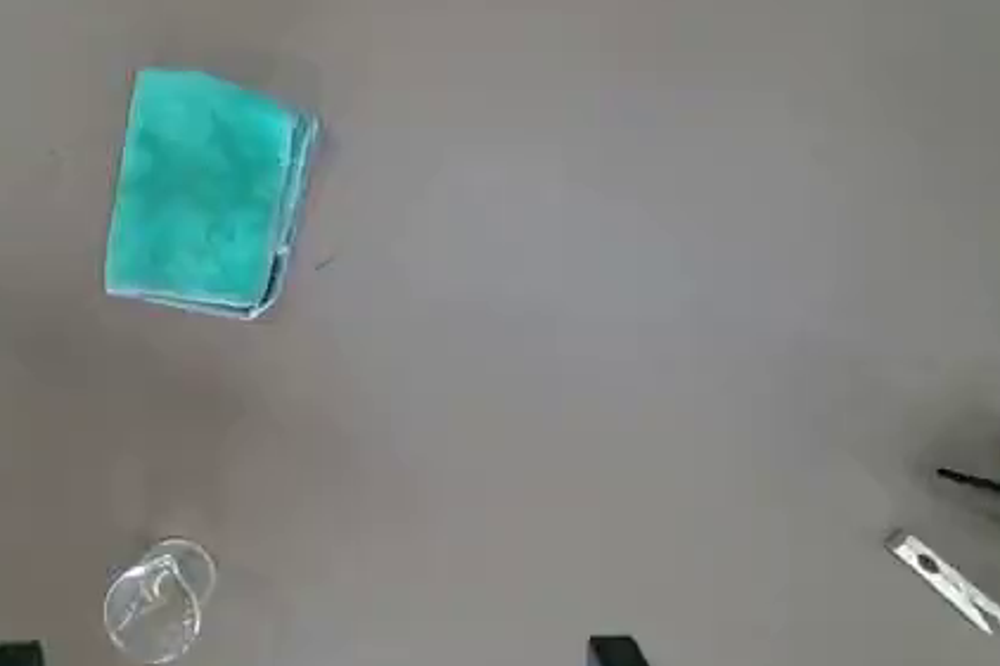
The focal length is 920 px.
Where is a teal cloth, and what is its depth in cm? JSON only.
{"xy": [212, 164], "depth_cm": 58.9}
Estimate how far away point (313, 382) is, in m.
0.616
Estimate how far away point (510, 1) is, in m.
0.601
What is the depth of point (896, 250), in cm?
61.1
